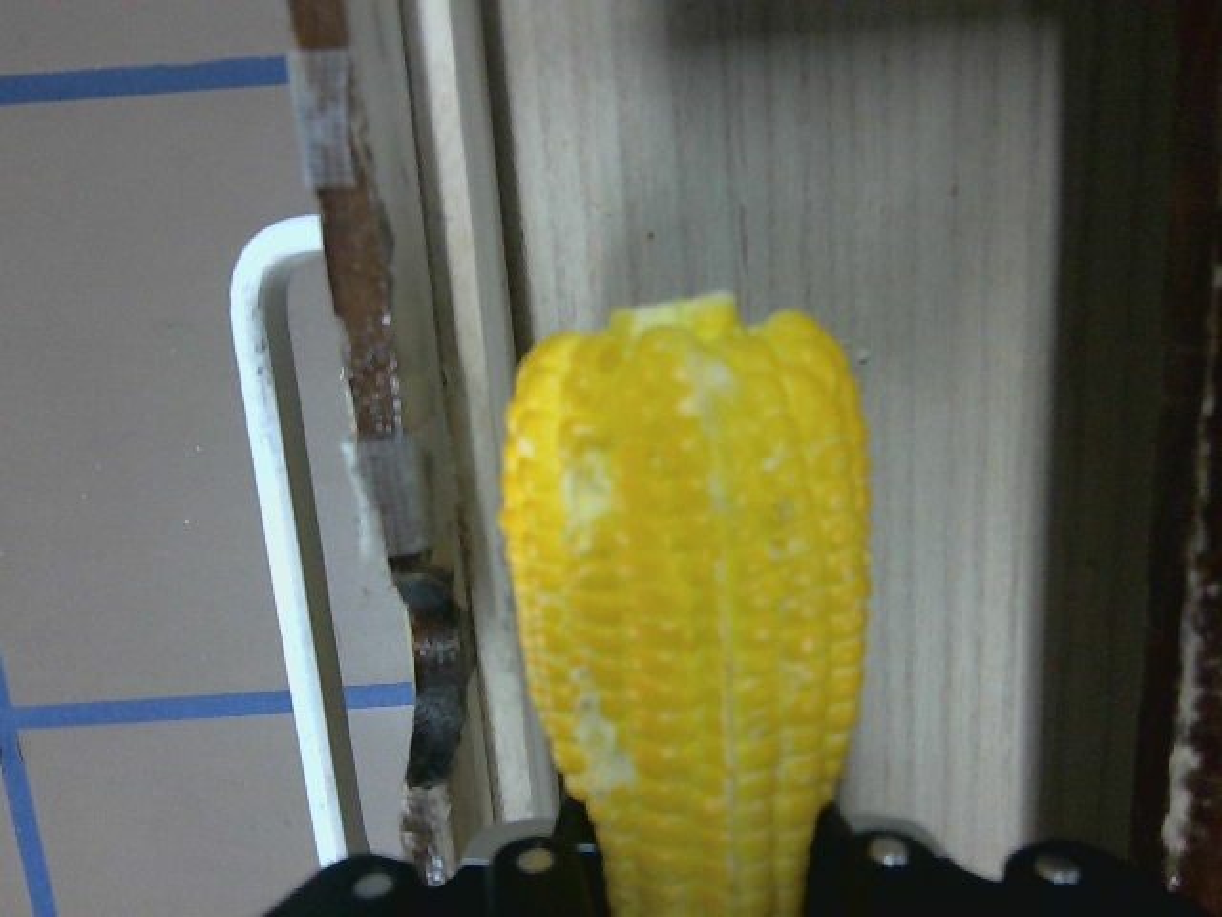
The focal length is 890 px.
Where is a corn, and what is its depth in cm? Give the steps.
Location: (688, 610)
Endpoints: (516, 605), (867, 605)
Size in pixels = 867 - 516 = 351 px
Physical size ~ 4.7 cm
Distance from the camera = focal length * physical size / size in pixels = 890 * 4.7 / 351 = 11.9 cm
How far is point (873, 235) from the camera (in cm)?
19.8
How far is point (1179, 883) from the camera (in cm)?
15.0
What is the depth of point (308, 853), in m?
0.395
